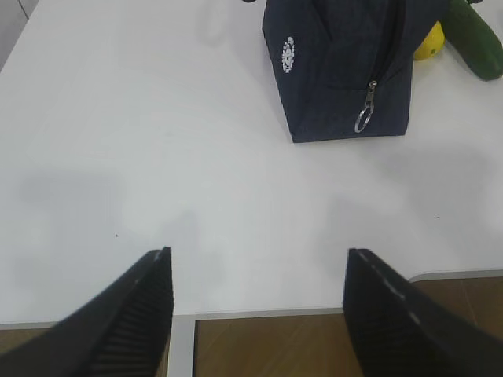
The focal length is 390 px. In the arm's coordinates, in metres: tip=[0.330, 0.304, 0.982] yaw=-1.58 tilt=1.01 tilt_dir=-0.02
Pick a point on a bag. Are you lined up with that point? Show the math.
Bag: pixel (346, 66)
Where the gripper would land if lowered vertically: below the image
Offset right in the image ≈ 0.080 m
Offset up in the image ≈ 0.233 m
Image right, in the arm's axes = (cos(yaw), sin(yaw)) = (cos(-1.58), sin(-1.58)) = (-0.009, -1.000)
Image up, in the arm's axes = (-sin(yaw), cos(yaw)) = (1.000, -0.009)
Move = offset right × image right + offset up × image up = 0.080 × (-0.009, -1.000) + 0.233 × (1.000, -0.009) = (0.232, -0.082) m
New position = tip + move = (0.330, 0.304) + (0.232, -0.082) = (0.562, 0.222) m
Distance to move = √(0.232² + (-0.082)²) = 0.246 m
Lined up (within 0.02 m)? 0.246 ≥ 0.02, so no
